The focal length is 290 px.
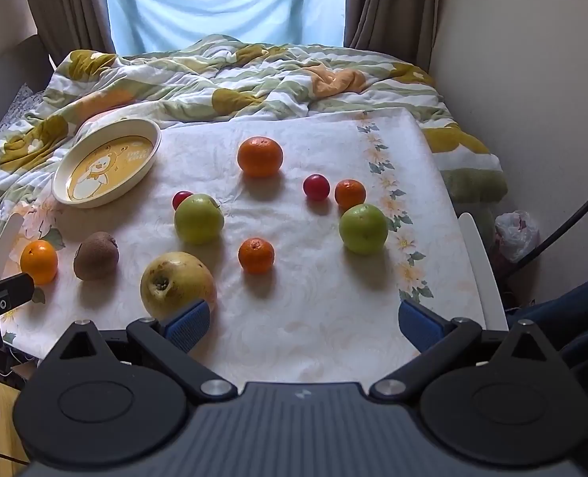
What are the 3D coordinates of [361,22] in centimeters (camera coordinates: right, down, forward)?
(31.9, -103.2, 111.2)

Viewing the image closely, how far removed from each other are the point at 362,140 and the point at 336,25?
4.245 feet

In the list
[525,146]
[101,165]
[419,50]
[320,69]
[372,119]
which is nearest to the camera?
[101,165]

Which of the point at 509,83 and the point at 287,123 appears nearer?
the point at 287,123

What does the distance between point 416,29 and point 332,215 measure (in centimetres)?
135.5

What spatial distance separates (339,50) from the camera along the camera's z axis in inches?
43.65

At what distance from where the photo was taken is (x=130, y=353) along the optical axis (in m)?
0.079

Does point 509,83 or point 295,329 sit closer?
point 295,329

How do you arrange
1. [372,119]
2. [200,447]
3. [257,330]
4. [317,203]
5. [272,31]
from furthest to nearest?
1. [272,31]
2. [372,119]
3. [317,203]
4. [257,330]
5. [200,447]

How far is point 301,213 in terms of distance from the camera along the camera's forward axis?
1.118ft

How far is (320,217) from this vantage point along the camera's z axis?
0.338 m

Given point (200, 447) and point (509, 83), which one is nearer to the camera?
point (200, 447)

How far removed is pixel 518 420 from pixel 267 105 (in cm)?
75.6

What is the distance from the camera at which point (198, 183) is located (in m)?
0.369

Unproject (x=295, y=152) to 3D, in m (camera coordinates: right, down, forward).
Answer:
(0.002, -0.120, 0.404)

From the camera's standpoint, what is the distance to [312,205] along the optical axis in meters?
0.347

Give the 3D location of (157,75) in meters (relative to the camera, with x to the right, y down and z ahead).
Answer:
(-0.484, -0.569, 0.847)

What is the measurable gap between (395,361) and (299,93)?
0.763 metres

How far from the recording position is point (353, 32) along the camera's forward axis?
119.1 cm

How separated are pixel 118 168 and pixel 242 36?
1.313 m

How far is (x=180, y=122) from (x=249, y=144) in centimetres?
55.1

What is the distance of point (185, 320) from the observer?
10.5 cm

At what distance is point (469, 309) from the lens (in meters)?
0.255
